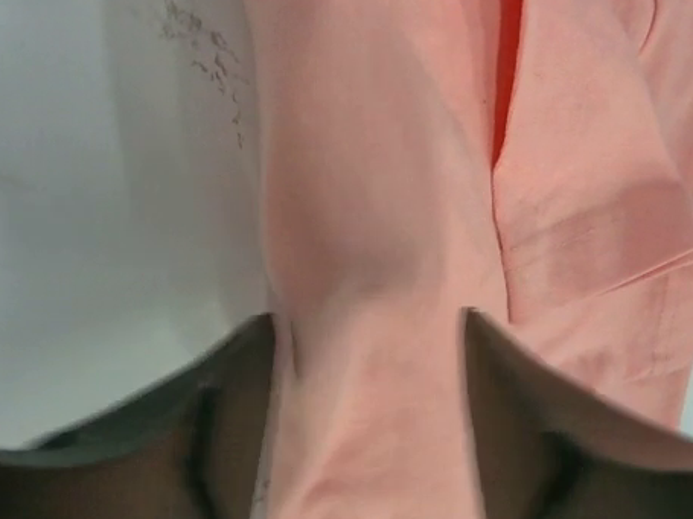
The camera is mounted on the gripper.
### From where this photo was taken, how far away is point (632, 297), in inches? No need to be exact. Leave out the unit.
9

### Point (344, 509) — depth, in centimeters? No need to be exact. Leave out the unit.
19

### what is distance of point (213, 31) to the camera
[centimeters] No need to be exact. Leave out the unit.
15

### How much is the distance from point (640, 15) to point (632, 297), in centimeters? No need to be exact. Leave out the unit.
11

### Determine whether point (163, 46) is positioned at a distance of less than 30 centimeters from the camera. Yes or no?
yes

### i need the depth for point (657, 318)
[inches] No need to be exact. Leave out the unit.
10

